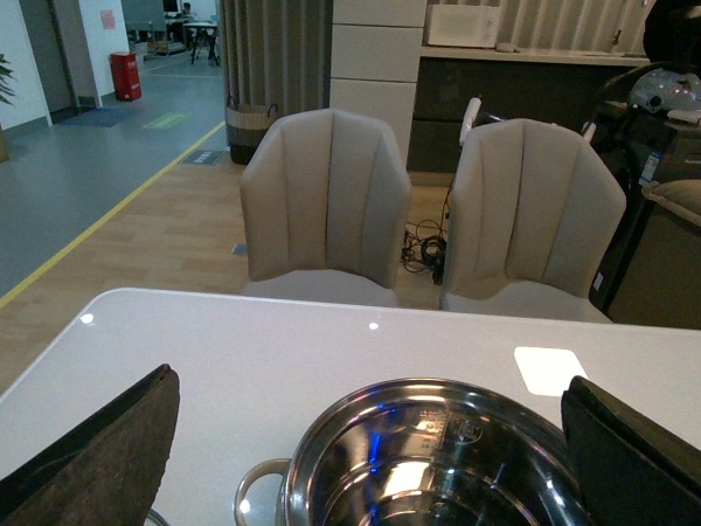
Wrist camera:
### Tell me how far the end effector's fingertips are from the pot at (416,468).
35.4 cm

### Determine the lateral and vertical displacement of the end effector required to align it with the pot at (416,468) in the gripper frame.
7.3 cm right, then 28.1 cm down

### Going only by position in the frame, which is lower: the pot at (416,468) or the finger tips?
the pot at (416,468)

